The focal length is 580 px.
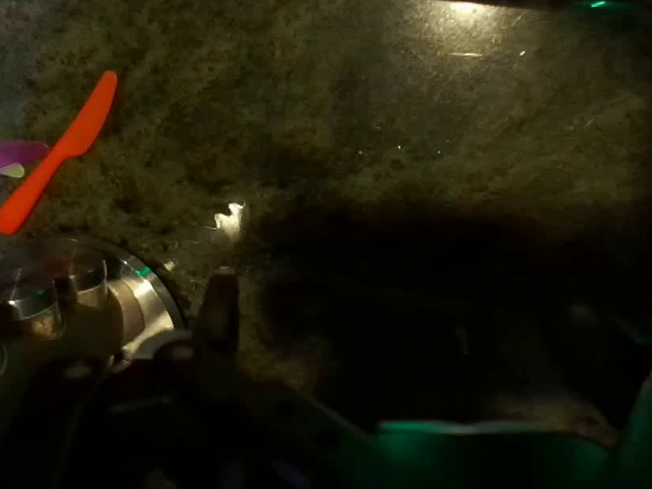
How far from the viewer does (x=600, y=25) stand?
379 mm

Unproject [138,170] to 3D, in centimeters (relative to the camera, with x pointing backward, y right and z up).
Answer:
(-45.1, -14.8, 5.8)

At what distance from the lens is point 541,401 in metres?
0.45

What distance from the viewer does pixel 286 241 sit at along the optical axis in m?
0.45

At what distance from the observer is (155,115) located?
43.7 cm

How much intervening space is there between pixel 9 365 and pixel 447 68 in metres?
0.33

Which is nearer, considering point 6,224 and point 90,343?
point 90,343

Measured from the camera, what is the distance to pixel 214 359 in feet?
0.37

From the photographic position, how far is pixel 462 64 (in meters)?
0.40

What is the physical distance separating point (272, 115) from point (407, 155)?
102 mm

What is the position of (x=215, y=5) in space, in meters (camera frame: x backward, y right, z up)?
(-0.409, -0.079, 0.171)

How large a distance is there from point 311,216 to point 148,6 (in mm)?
195

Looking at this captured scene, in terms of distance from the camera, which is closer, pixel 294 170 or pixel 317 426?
pixel 317 426

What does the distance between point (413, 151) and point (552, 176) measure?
9.4 cm

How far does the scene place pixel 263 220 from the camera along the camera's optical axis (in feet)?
1.46

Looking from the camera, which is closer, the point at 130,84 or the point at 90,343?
the point at 90,343

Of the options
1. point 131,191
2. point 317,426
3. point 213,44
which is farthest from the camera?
point 131,191

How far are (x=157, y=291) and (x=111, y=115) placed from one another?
0.14 metres

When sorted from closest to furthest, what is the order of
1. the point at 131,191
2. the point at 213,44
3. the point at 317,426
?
the point at 317,426 < the point at 213,44 < the point at 131,191

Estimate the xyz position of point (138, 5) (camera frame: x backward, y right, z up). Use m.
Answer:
(-0.417, -0.138, 0.175)

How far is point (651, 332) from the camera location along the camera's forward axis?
42.5 cm

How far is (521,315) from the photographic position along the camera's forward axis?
436mm

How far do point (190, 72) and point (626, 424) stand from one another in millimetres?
393
